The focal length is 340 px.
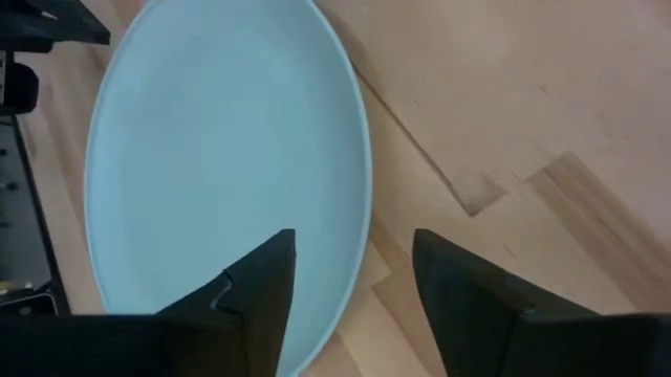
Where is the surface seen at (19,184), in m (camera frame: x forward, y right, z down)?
(0.409, -0.381, -0.002)

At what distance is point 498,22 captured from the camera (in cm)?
13.4

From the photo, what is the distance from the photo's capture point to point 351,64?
17.0cm

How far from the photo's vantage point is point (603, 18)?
0.383ft

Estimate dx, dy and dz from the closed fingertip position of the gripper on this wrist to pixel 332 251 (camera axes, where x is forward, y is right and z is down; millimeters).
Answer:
(57, -11, 13)

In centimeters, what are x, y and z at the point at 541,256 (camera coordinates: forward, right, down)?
(12.6, 7.7, 2.6)

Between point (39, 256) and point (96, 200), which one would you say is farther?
point (39, 256)

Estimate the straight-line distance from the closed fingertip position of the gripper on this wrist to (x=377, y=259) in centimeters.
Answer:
5.5

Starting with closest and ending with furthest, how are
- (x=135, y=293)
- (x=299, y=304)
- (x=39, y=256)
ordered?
(x=299, y=304) → (x=135, y=293) → (x=39, y=256)

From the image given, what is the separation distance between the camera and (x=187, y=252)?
23.6 centimetres

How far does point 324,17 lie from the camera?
16.7cm

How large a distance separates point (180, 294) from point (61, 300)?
0.196 meters

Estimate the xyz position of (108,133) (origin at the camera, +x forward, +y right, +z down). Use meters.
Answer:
(0.275, -0.183, -0.043)

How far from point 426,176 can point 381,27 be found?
7.4 centimetres

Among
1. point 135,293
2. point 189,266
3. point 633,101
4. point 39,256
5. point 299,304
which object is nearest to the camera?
point 633,101

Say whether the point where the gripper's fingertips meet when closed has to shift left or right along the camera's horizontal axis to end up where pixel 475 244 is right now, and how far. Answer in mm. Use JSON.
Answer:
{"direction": "right", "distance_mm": 46}

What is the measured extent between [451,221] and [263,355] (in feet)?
0.323

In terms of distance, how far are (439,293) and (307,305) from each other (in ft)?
0.332

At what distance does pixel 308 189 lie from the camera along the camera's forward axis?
18.1cm

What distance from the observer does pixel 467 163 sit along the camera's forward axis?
0.460 feet

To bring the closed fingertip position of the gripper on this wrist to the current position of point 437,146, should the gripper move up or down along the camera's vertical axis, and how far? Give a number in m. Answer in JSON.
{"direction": "up", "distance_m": 0.036}

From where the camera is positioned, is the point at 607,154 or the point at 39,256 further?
the point at 39,256

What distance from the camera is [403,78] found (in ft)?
0.510

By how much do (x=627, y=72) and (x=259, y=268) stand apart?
5.24 inches

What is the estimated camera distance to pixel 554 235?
0.124 m

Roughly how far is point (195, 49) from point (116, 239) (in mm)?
167

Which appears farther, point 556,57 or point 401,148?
point 401,148
